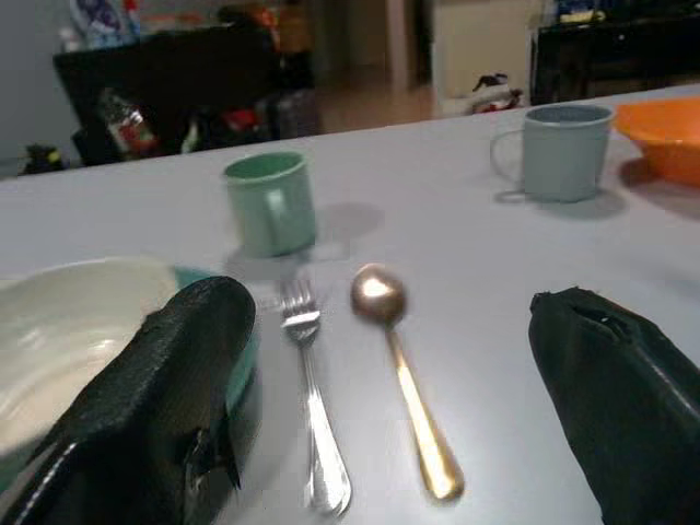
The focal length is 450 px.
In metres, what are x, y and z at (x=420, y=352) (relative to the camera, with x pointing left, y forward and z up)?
(-0.044, 0.287, -0.057)

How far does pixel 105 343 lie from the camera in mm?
276

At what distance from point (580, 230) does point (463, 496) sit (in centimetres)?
27.6

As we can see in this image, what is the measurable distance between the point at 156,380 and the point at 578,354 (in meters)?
0.071

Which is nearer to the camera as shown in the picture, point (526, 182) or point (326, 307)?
point (326, 307)

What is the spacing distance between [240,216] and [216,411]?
33.7 cm

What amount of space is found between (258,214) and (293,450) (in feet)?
0.700

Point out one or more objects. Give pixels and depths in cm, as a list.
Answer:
- grey mug (564, 150): 41.1 cm
- gold-handled spoon (401, 371): 27.4 cm
- green mug (271, 201): 37.8 cm

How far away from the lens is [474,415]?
0.242 m

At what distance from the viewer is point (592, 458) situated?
3.02 inches

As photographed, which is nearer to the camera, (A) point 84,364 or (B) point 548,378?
(B) point 548,378

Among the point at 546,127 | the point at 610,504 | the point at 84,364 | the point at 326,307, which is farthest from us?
the point at 546,127

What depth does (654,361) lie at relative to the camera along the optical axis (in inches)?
2.59

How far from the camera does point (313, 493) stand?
0.215 meters

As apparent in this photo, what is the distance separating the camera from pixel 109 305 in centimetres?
27.9

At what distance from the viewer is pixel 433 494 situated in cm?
20.7

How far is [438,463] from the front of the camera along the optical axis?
219mm

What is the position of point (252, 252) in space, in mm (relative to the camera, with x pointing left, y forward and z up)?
(95, 421, 12)
